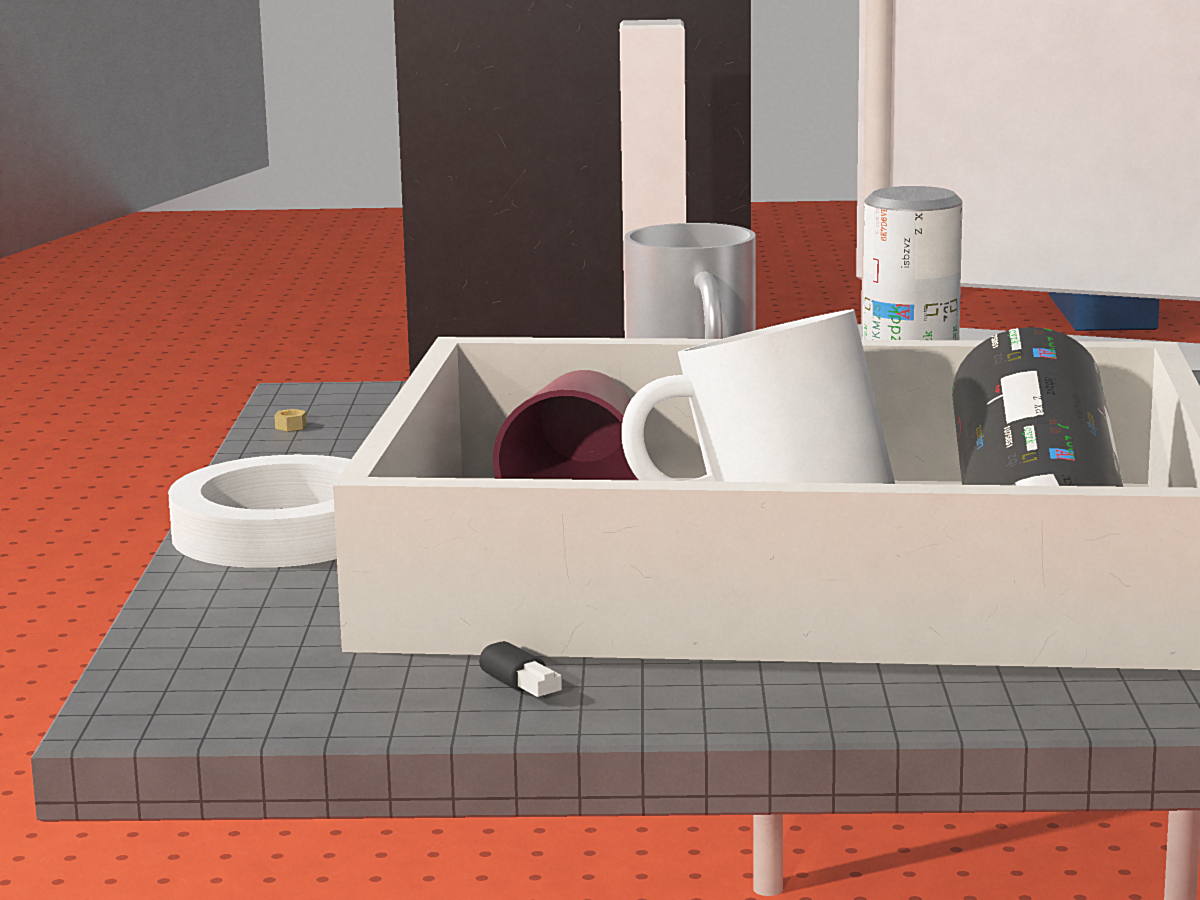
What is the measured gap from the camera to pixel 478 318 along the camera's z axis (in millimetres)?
3952

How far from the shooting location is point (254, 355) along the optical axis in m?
4.258

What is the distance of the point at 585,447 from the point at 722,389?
175 mm

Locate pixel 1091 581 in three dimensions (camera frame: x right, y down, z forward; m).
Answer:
(0.202, 0.054, 0.968)

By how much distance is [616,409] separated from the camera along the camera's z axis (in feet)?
3.703

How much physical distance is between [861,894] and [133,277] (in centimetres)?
306.5

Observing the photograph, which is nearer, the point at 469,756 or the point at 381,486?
the point at 469,756

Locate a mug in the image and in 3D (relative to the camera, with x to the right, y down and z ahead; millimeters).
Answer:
(774, 407), at (77, -19, 1045)

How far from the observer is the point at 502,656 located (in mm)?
970

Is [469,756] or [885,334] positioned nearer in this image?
[469,756]

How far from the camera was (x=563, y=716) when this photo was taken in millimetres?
940

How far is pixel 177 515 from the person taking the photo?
44.81 inches

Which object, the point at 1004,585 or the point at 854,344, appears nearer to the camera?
the point at 1004,585

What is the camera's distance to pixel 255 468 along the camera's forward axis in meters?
1.197

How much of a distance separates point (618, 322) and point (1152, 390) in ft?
9.098

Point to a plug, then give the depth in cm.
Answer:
(519,669), 96.1 cm

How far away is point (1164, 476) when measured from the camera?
1.145 metres

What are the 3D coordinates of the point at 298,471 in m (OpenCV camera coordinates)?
(-0.154, 0.011, 1.200)

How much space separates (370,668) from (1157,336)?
11.371 ft
